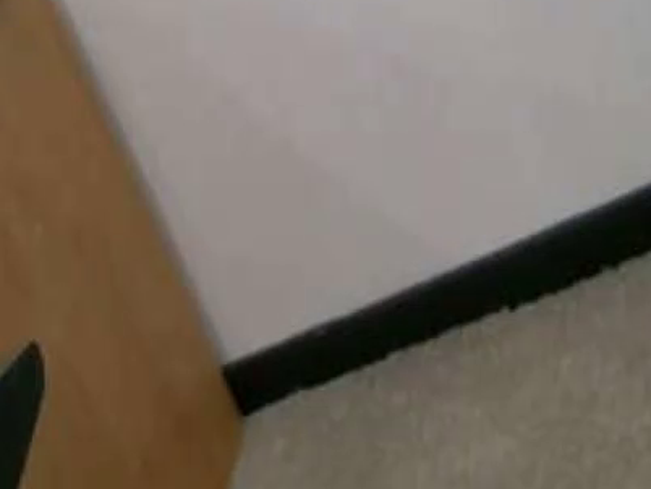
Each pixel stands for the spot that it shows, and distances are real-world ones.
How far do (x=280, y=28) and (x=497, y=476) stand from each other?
0.347 meters

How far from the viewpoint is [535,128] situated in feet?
2.343

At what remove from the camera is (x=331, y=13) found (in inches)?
27.97

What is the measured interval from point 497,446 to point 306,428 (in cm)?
21.8

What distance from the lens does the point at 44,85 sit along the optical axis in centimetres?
69.9

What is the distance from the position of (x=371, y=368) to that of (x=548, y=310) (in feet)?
0.600

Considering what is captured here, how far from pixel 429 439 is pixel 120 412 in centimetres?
26.9

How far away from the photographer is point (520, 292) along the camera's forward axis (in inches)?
30.10

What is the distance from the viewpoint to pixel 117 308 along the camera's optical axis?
0.719m

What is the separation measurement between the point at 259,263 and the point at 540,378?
0.959ft

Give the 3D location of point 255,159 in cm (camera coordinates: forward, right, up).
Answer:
(77.8, -7.0, 6.4)

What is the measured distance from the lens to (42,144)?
67.7 centimetres

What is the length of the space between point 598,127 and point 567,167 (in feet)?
0.126

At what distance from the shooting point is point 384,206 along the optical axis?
0.770 meters

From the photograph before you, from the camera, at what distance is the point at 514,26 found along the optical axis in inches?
26.97

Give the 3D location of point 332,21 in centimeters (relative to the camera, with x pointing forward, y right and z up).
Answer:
(71.3, 0.6, 15.2)

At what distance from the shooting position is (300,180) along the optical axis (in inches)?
30.62

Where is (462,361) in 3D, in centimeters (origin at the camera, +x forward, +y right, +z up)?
(75.4, 12.7, -8.1)
